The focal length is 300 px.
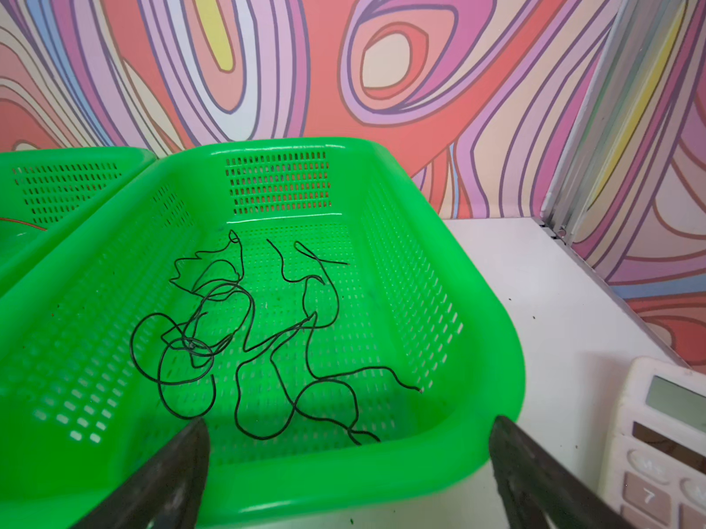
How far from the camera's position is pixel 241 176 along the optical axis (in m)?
0.377

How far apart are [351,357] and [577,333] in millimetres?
201

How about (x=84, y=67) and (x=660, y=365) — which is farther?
(x=84, y=67)

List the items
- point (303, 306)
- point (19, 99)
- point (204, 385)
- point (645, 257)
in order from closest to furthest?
point (204, 385) → point (303, 306) → point (645, 257) → point (19, 99)

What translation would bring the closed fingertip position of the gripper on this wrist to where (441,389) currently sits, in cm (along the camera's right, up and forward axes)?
(5.4, -1.8, 7.7)

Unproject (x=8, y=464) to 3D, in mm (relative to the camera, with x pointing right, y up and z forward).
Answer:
(-164, -90, 137)

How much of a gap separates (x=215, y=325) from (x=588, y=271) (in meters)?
0.391

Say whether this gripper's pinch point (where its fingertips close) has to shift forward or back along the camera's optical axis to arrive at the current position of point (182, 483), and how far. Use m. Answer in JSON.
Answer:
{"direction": "back", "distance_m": 0.017}

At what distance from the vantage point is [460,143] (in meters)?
0.402

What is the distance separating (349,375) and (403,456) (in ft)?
0.410

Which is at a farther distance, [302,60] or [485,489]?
[302,60]

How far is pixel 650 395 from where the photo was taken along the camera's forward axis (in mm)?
187

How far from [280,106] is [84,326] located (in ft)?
0.999

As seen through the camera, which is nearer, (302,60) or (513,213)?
(302,60)

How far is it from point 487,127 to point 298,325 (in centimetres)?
33.9

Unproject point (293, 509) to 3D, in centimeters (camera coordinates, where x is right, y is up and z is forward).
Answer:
(-1.9, -7.1, 9.2)

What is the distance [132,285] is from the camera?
0.241 metres

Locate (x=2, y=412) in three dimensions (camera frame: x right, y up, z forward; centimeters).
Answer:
(-17.3, -6.9, 14.1)

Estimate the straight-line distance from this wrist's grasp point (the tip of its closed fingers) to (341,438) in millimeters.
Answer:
112

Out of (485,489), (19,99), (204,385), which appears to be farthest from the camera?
(19,99)

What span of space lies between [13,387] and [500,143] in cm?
49.7

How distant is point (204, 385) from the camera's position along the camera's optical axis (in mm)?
220

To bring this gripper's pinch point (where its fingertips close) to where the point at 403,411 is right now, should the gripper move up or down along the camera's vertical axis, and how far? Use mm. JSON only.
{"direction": "down", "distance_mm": 43}

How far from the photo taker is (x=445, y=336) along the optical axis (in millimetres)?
175

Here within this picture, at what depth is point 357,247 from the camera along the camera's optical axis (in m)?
0.349

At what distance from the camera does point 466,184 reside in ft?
1.418

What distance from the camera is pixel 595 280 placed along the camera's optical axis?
320mm
